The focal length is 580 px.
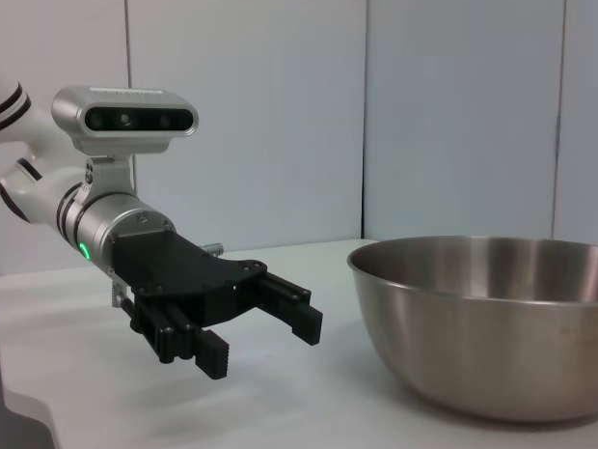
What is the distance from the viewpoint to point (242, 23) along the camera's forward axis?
857 millimetres

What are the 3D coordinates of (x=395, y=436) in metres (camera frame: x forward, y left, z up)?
(0.358, -0.059, -0.130)

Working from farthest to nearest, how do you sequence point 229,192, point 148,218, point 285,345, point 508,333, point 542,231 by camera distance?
point 229,192 > point 542,231 > point 285,345 > point 148,218 > point 508,333

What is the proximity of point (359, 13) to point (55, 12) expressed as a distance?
46.4 centimetres

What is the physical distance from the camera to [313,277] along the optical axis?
74.7 cm

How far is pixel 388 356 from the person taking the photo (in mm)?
389

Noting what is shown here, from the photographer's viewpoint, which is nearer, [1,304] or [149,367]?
[149,367]

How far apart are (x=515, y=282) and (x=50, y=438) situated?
352 mm

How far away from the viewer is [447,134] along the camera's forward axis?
84.2 centimetres

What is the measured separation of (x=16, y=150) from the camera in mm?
741

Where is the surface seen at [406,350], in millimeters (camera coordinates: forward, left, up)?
(367, -68, -79)

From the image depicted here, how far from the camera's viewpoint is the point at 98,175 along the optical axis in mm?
406

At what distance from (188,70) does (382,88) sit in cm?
31.8

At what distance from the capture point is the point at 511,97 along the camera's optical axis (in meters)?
0.737

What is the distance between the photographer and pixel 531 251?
46.7cm

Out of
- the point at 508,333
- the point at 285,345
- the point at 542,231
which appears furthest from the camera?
the point at 542,231

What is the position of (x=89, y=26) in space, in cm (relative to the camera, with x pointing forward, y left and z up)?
(75.6, 26.7, 25.2)

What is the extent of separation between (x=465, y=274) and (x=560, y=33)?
354 millimetres

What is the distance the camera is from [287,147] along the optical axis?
3.057 ft

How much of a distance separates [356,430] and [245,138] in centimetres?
59.9

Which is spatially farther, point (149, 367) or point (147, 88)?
point (147, 88)

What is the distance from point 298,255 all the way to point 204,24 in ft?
1.172

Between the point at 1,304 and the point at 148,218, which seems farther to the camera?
the point at 1,304
